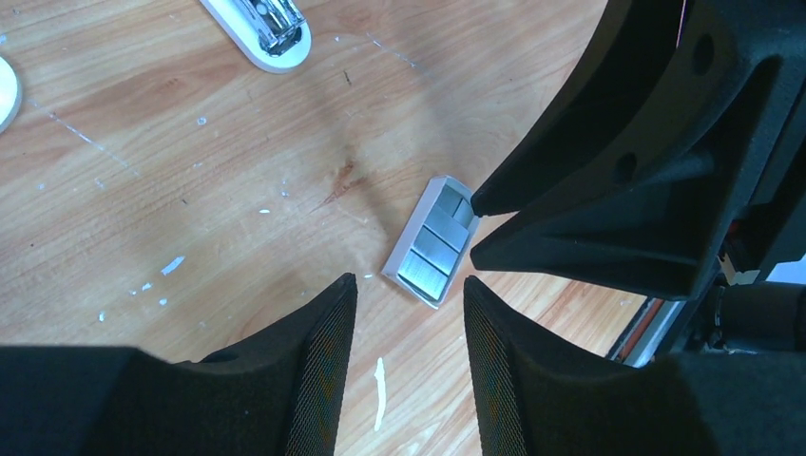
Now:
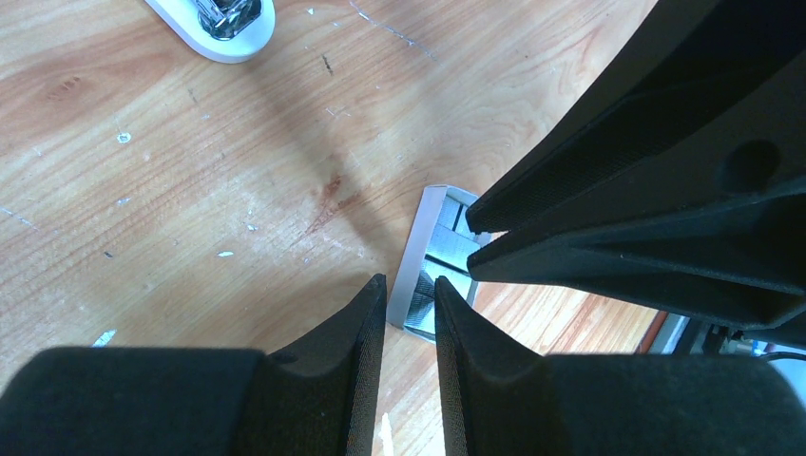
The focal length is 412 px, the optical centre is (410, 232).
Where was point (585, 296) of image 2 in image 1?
[563, 286]
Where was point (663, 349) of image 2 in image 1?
[644, 349]
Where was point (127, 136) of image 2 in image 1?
[204, 120]
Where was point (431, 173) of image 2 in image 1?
[426, 166]
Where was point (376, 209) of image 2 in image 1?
[380, 190]
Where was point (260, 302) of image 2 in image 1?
[287, 251]
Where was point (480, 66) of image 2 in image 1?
[470, 85]
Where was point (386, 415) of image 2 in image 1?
[380, 359]
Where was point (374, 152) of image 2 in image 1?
[381, 146]
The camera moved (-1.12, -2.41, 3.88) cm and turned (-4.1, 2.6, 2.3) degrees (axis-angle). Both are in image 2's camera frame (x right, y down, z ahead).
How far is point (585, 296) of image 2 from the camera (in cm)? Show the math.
In image 1: (563, 286)
Lens distortion: small
Without the rotation = (563, 286) rotated by (4.1, -2.6, -2.3) degrees = (543, 250)
Disparity in y = 250 - 296 = -46 px
Pixels from centre = 250 - 232 = 18 px
Depth = (focal length × move down - pixels from centre × move ahead) / disparity = (412 × (-2.41) - 18 × 3.88) / (-46) = (-992.92 - 69.84) / (-46) = -1062.76 / (-46) = 23.1 cm
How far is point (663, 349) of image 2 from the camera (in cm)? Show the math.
In image 1: (644, 349)
Lens distortion: small
Without the rotation = (644, 349) rotated by (4.1, -2.6, -2.3) degrees = (620, 307)
Disparity in x = 620 - 663 = -43 px
Pixels from centre = 620 - 410 = 210 px
Depth = (focal length × move right - pixels from centre × move ahead) / disparity = (412 × (-1.12) - 210 × 3.88) / (-43) = (-461.44 - 814.8) / (-43) = -1276.24 / (-43) = 29.7 cm
